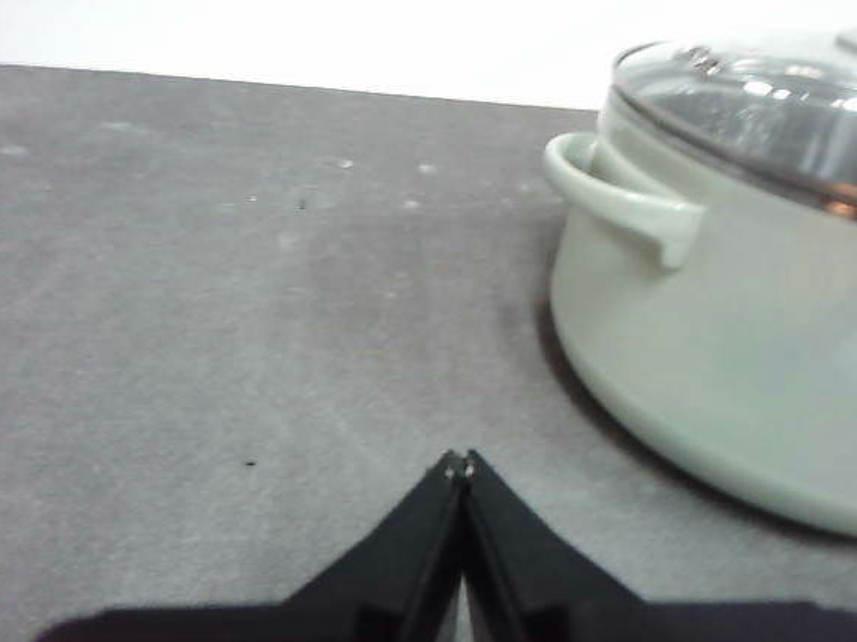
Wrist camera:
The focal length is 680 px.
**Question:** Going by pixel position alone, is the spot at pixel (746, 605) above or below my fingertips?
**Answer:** Below

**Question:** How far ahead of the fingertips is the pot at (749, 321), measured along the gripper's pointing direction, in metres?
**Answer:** Approx. 0.104 metres

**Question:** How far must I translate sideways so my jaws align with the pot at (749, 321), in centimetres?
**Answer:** 9.8 centimetres to the right

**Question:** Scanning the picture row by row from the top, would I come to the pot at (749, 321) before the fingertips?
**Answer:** Yes

